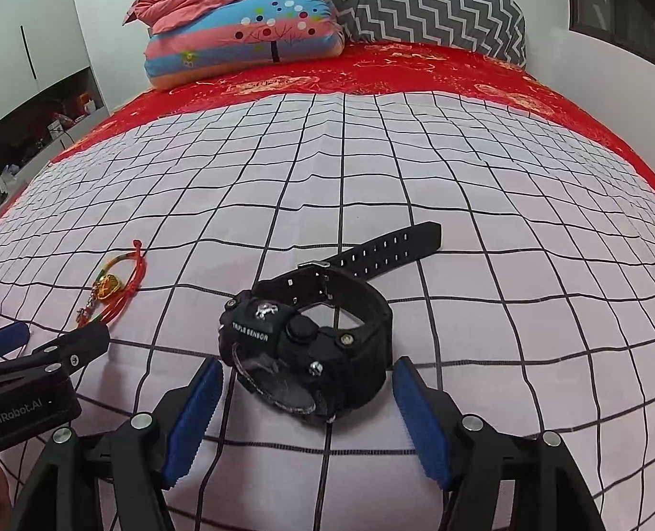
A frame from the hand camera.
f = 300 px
Which is closer to the camera if you compare pixel (297, 162) and pixel (525, 374)? Tell me briefly.

Pretty sure it's pixel (525, 374).

Report the depth difference of pixel (186, 147) with respect to pixel (429, 155). No need to be exact. Tell me briefly.

Approximately 60 millimetres.

I need to know: is pixel (334, 325) over 300 millimetres from the camera?

Nope.

Of pixel (320, 491) and pixel (324, 45), which has the smaller depth? Tell me briefly.

That would be pixel (320, 491).

distance pixel (297, 162) and pixel (186, 147)
No need to be exact. Tell me briefly.

It's about 168 millimetres.

Could you tell me how far apart pixel (525, 374) and pixel (334, 325) really are? No need to be exact. Tell me briefly.

~97 millimetres

What distance is there between pixel (324, 45) and pixel (429, 155)? No need to be exact. Tell me briefly.

I get 711 millimetres.

